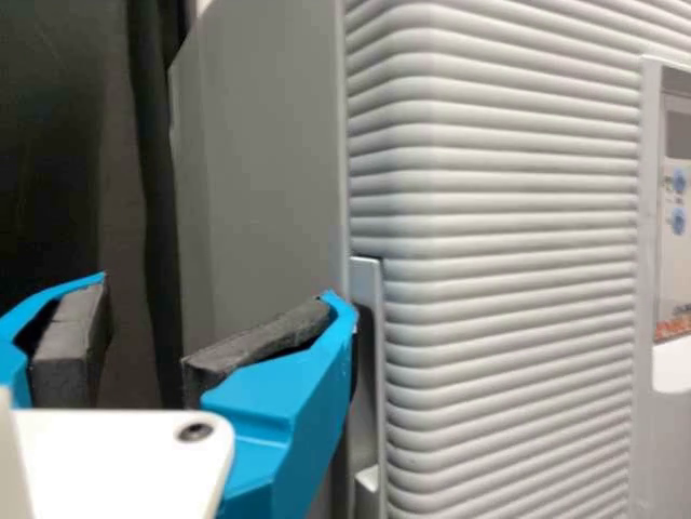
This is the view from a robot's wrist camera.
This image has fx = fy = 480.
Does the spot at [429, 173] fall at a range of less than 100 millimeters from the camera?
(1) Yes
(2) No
(2)
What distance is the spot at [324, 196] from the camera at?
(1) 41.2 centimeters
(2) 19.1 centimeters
(2)
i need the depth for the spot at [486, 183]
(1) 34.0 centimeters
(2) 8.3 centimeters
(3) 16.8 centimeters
(3)
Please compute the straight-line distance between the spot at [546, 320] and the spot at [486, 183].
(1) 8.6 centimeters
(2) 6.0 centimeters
(2)
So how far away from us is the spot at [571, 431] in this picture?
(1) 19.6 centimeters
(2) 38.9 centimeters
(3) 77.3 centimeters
(1)
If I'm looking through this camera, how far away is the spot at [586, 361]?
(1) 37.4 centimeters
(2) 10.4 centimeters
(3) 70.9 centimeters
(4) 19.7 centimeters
(4)
